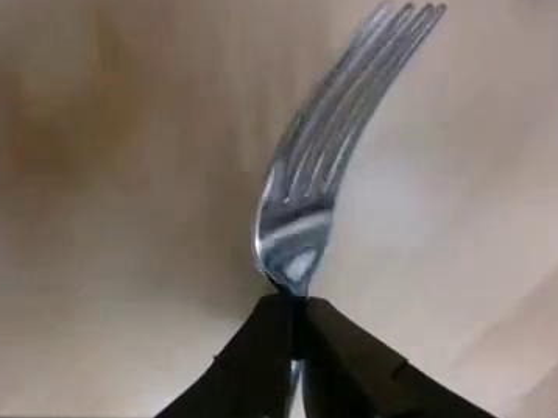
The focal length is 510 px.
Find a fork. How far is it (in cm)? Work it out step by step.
Location: (326, 167)
Endpoints: (265, 274), (395, 8)
Size in the image = sqrt((395 - 265)**2 + (274 - 8)**2) = 296 px
True size ~ 5.6 cm
Distance = focal length * true size / size in the image = 510 * 5.6 / 296 = 9.6 cm
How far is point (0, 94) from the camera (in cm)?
7.2
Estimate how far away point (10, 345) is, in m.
0.094
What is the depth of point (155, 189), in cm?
8.9
